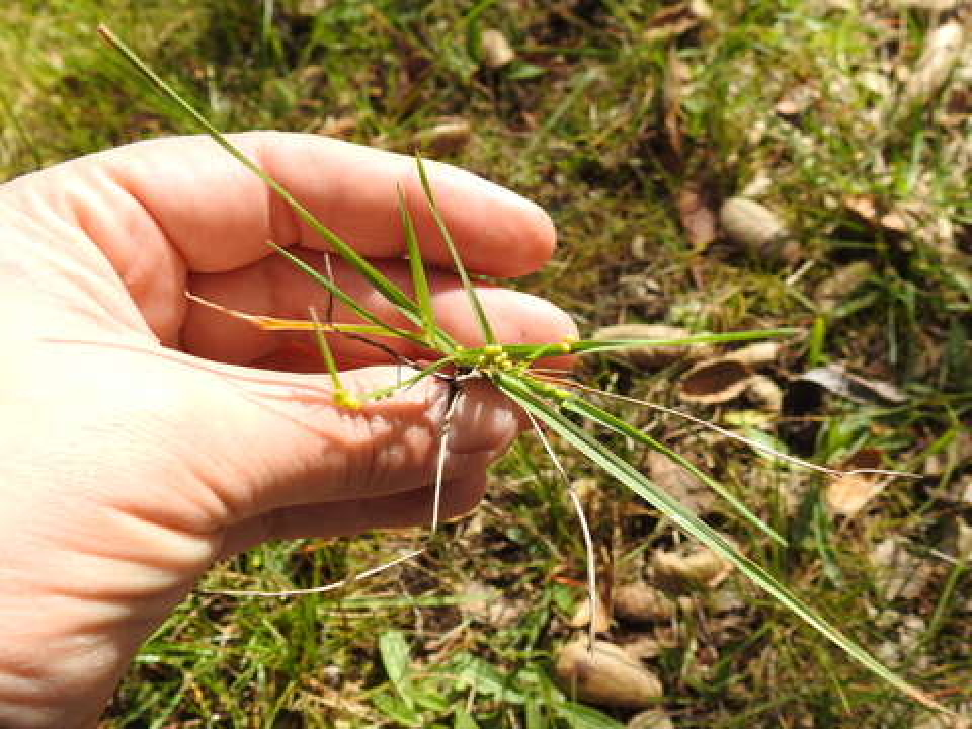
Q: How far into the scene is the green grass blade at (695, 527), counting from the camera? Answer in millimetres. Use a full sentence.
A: The range from the camera to the green grass blade at (695, 527) is 179 millimetres.
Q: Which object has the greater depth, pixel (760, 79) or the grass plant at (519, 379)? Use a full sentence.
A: Of pixel (760, 79) and the grass plant at (519, 379), the one with the larger depth is pixel (760, 79).
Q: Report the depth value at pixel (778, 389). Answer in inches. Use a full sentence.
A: Pixel (778, 389) has a depth from the camera of 10.0 inches.
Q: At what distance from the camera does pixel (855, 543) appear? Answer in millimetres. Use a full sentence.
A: Pixel (855, 543) sits 238 millimetres from the camera.
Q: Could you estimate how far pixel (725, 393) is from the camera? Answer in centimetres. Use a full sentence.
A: From where the picture was taken, pixel (725, 393) is about 25.0 centimetres away.
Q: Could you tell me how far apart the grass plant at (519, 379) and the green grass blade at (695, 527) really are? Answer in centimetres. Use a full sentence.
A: The grass plant at (519, 379) and the green grass blade at (695, 527) are 3.8 centimetres apart.
